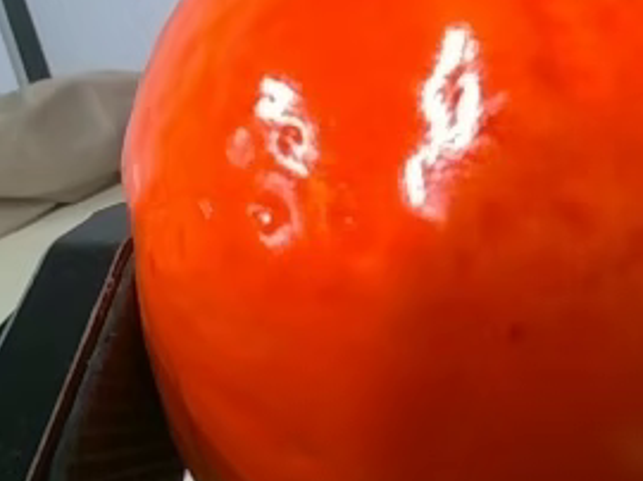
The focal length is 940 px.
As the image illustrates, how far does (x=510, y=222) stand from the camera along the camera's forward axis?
0.05 m

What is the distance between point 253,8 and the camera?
0.208ft

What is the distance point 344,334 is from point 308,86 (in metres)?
0.02

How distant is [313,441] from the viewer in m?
0.06

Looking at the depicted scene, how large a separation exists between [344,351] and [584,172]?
0.02 metres

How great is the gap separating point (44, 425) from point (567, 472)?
0.03 meters

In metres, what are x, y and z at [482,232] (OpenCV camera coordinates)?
(0.009, -0.001, 0.054)

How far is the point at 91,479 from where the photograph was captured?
0.211 feet

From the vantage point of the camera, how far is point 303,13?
0.199 ft

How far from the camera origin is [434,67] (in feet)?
0.18

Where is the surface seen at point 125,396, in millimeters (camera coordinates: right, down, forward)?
(-14, 11, 70)

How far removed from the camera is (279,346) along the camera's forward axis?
6.0 cm

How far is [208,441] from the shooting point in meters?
0.07

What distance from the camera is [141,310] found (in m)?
0.07

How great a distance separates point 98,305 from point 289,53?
0.080 feet

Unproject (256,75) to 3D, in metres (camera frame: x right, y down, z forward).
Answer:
(-0.004, -0.011, 0.061)

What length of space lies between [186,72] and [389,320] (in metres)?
0.02
